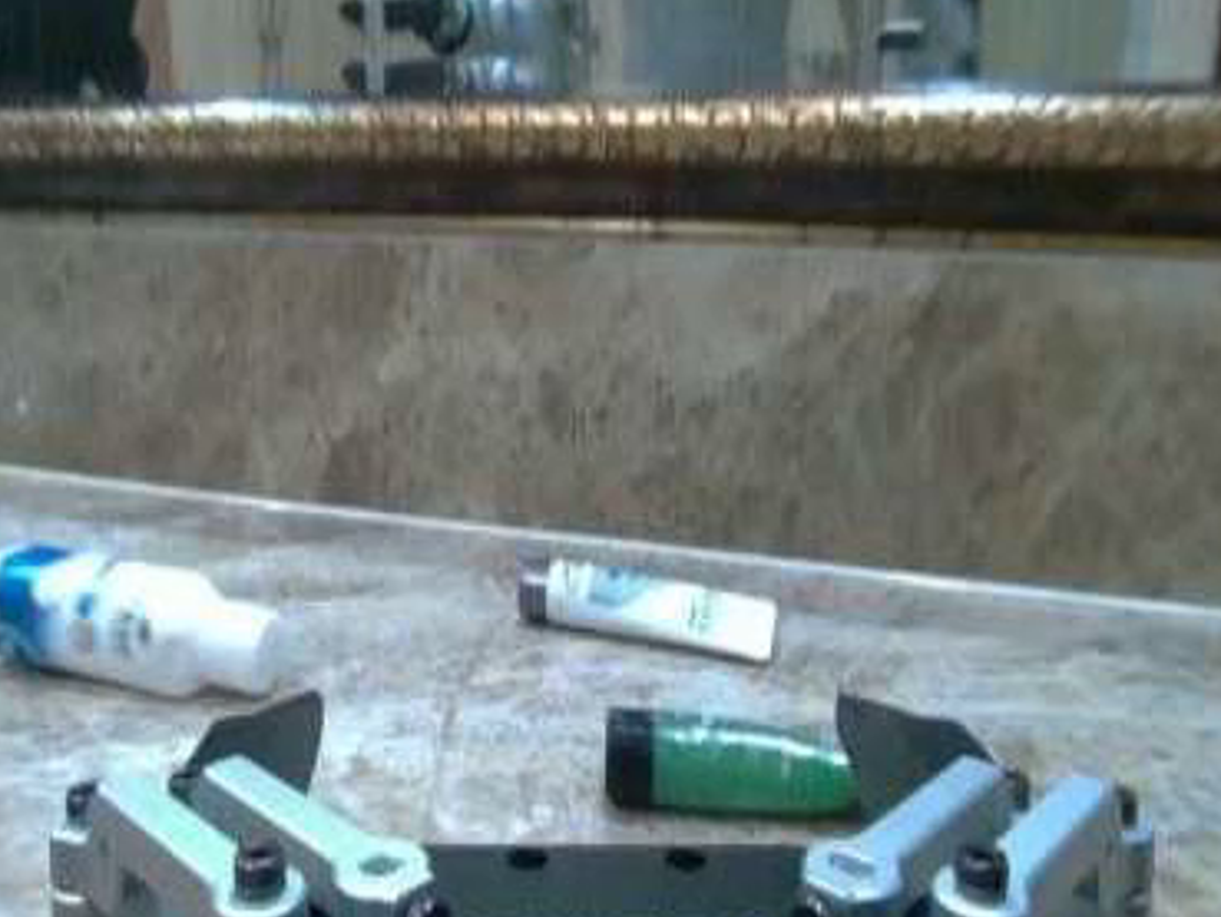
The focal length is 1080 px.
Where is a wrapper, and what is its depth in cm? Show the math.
Position in the image: (650, 607)
Opposite edges: (519, 585), (776, 632)
Size in the image = sqrt((776 - 519)^2 + (632 - 585)^2) = 261 px
Physical size ≈ 11.6 cm
Depth = focal length * physical size / size in the image = 1080 * 11.6 / 261 = 48.0 cm
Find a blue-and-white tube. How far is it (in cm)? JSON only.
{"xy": [130, 620], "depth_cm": 45.4}
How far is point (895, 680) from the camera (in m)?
0.440
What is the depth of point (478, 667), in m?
0.469
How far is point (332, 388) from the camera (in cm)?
61.9
